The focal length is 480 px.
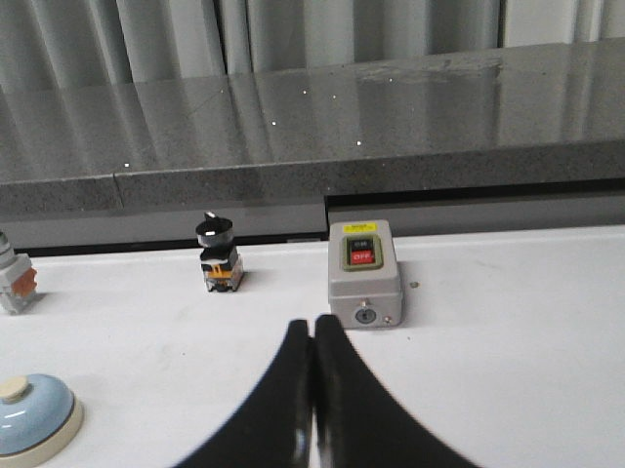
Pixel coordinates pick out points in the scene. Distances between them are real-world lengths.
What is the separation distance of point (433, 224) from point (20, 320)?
1.391 ft

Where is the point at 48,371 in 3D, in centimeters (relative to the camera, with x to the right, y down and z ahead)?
(-21.1, 12.1, 39.2)

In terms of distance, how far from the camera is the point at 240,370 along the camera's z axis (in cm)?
37.2

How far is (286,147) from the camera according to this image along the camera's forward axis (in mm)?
543

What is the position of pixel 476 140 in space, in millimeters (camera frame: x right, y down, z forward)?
(171, -84, 494)

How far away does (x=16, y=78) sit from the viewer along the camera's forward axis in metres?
1.150

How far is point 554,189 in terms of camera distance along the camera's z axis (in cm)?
49.2

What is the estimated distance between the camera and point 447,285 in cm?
43.9

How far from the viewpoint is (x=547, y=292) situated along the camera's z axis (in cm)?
41.4

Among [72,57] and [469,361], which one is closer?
[469,361]

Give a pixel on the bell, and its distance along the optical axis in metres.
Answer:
(28,414), 0.309 metres

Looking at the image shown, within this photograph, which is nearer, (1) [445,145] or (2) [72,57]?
(1) [445,145]

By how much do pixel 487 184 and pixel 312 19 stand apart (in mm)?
733

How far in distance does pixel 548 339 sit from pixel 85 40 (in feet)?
3.696

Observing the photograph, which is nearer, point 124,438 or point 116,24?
point 124,438

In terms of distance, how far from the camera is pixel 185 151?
1.858 ft

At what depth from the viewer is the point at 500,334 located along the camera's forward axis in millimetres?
373

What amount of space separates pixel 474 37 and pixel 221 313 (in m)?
0.874
